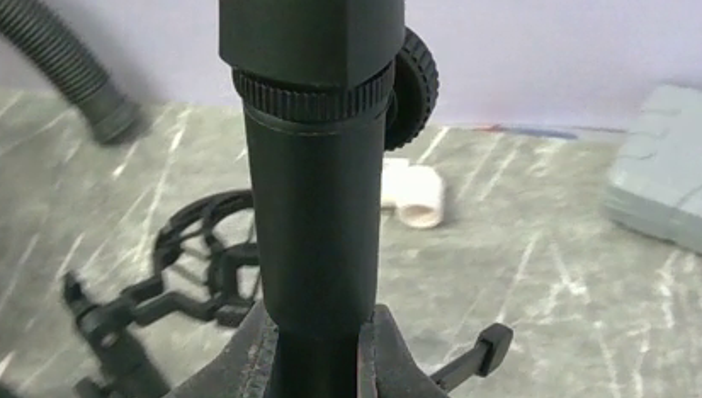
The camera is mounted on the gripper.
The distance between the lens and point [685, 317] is 48.6 centimeters.
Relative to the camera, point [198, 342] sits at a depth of 52.9 centimeters.
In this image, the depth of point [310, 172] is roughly 9.6 centimeters.
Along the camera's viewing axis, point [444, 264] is 54.1 centimeters out.
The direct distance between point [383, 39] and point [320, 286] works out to 3.9 centimeters.
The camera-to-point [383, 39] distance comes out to 8.8 centimeters.
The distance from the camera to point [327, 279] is 10.8 centimeters.
